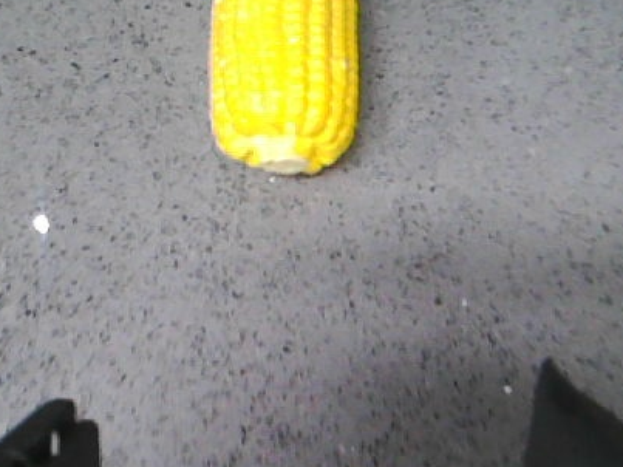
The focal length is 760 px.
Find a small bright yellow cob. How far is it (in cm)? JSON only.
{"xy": [285, 25], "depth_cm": 25.1}
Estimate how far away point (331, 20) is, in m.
0.256
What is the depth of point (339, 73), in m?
0.250
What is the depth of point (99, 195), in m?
0.276
